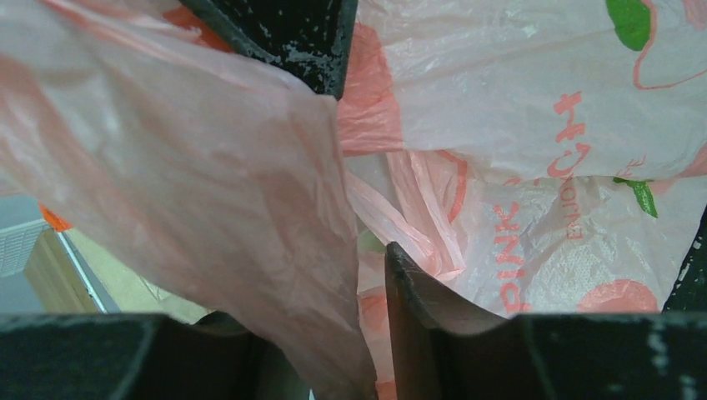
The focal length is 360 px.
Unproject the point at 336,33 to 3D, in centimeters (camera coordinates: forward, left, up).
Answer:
(7.1, 0.4, 3.3)

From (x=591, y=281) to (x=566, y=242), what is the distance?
0.028 metres

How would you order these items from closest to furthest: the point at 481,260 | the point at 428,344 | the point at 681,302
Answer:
the point at 428,344
the point at 481,260
the point at 681,302

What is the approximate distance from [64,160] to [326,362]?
0.067m

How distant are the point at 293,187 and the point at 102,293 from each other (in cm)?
35.1

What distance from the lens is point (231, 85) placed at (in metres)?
0.066

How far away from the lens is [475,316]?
0.233 feet

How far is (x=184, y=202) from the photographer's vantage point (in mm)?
66

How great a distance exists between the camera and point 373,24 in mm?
90

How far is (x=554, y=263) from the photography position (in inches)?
7.93

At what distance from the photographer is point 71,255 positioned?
1.077ft

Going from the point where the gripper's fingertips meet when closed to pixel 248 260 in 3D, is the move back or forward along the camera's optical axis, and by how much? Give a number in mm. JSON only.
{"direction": "back", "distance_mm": 76}

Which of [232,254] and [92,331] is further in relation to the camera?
[232,254]

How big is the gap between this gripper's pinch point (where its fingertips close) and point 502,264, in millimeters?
95

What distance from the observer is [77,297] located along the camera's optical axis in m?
0.333

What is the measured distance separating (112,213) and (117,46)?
30mm

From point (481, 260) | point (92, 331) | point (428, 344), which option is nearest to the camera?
point (92, 331)

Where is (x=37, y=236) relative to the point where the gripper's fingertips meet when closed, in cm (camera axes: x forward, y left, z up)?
(18.9, 30.2, -1.5)

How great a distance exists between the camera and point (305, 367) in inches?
3.29

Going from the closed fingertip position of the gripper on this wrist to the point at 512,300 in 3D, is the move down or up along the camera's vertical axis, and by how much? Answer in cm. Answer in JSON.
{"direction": "down", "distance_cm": 3.7}

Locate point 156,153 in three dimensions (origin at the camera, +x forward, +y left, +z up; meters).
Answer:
(0.063, 0.035, 0.008)

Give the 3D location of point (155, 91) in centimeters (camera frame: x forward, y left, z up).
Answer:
(6.1, 3.5, 1.9)

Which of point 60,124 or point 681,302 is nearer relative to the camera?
point 60,124

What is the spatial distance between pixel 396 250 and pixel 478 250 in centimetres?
8.2

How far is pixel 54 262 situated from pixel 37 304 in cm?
13.5

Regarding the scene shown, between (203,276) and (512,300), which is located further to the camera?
(512,300)

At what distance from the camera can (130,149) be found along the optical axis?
6.2 centimetres
